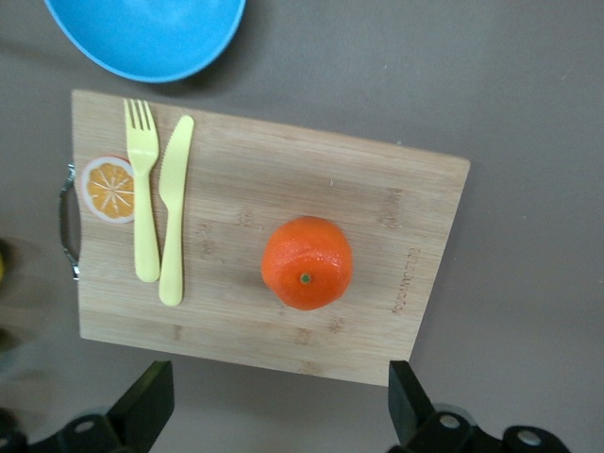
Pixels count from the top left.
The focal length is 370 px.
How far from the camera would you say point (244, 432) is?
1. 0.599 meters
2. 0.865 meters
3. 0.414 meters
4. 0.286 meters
3
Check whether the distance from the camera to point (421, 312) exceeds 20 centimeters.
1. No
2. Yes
2
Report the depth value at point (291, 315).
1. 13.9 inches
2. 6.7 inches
1
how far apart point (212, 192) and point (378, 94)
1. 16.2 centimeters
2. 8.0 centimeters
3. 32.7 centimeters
1
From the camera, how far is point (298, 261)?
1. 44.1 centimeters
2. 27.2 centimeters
2
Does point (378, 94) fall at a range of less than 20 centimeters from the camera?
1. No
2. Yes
1
